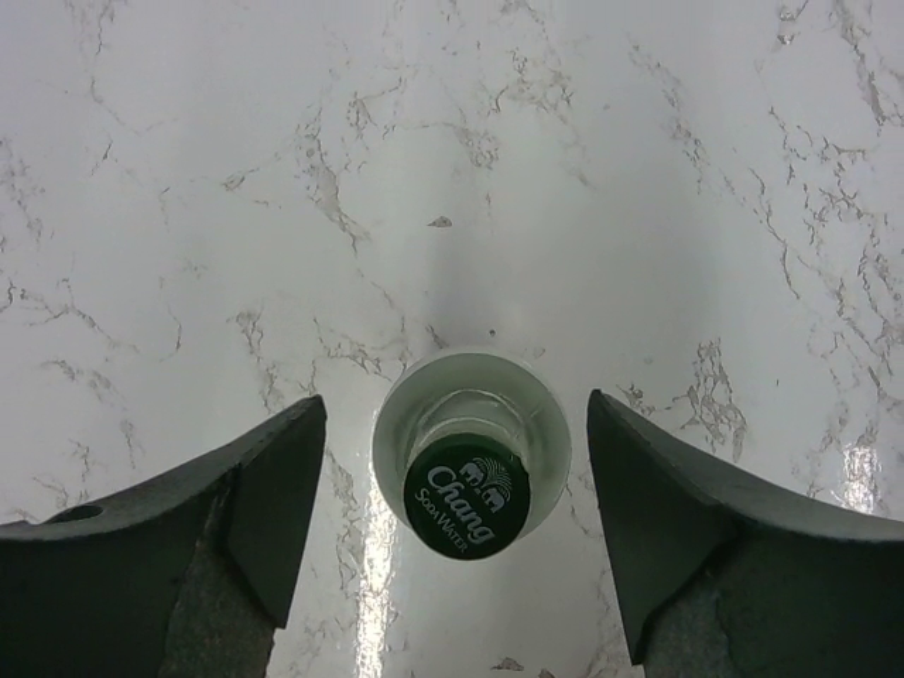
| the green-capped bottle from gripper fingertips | 3.4 cm. |
